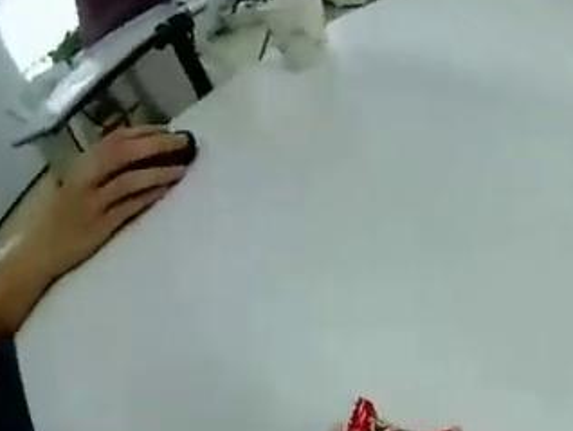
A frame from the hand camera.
the white table at pixel (409, 220) depth estimate	201 mm
direct distance the surface at (137, 110)–the white table at pixel (409, 220)	2953 mm
lens-to-surface at (509, 26) distance	365 mm
distant one of the surface at (458, 65), the surface at (505, 13)	the surface at (505, 13)
the surface at (505, 394) vs the surface at (400, 159) closest	the surface at (505, 394)
line length the surface at (505, 394) to the surface at (512, 202)	109 mm
